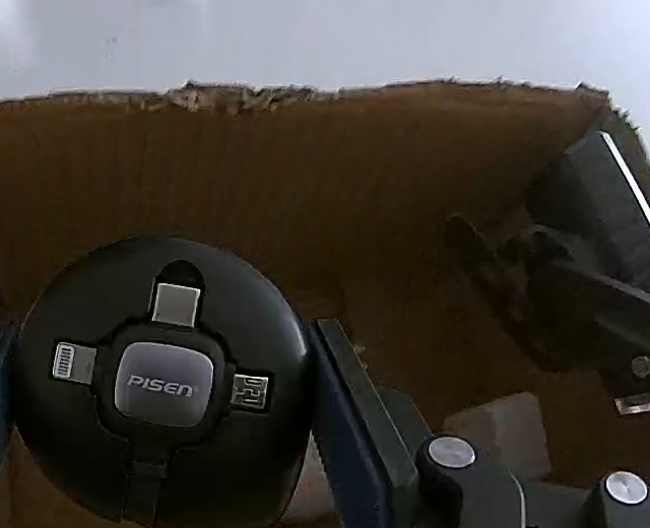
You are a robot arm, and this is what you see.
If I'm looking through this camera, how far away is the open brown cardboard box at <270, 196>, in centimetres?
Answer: Somewhere near 20.4 cm.
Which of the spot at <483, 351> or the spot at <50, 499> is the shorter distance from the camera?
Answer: The spot at <50, 499>, it seems.
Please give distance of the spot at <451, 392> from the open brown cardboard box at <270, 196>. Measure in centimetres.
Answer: Looks like 14.4 cm.
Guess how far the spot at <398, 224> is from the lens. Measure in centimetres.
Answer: It's about 25.2 cm away.
